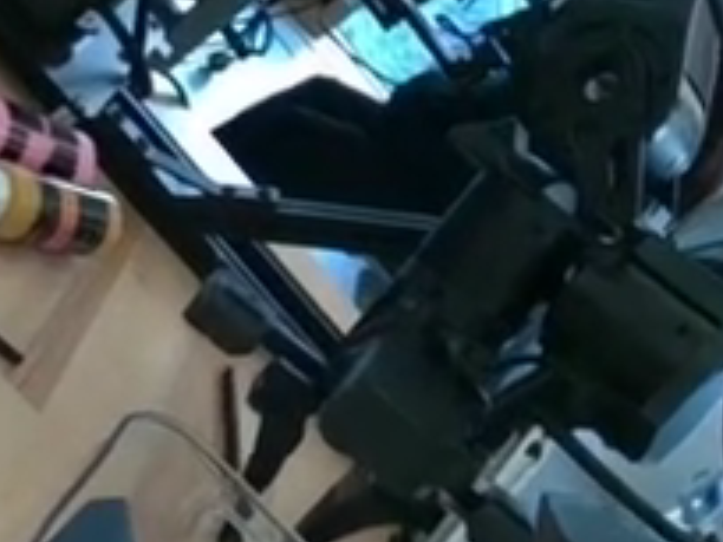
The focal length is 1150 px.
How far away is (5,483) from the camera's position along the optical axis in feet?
1.35

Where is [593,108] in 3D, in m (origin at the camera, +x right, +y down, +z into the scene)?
(0.090, -0.063, 0.476)

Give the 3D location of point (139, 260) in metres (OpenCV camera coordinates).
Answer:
(-0.122, -0.005, 0.618)

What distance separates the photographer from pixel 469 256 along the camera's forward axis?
0.49m

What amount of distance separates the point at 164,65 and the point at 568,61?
10.87 inches

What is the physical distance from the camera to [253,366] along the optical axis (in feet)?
2.11

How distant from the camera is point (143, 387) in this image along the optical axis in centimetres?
54.1

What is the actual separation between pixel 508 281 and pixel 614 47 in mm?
100

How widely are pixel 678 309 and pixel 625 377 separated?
0.03 metres

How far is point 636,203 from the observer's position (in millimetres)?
475

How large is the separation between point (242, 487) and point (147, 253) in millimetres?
152

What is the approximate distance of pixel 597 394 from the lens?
465mm

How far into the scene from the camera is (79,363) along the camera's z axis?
504 mm

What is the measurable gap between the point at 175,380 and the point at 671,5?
282 mm

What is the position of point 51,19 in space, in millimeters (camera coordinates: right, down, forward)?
(-168, -135, 614)

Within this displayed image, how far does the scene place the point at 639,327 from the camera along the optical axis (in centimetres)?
46.3

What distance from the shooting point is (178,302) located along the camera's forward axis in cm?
62.7
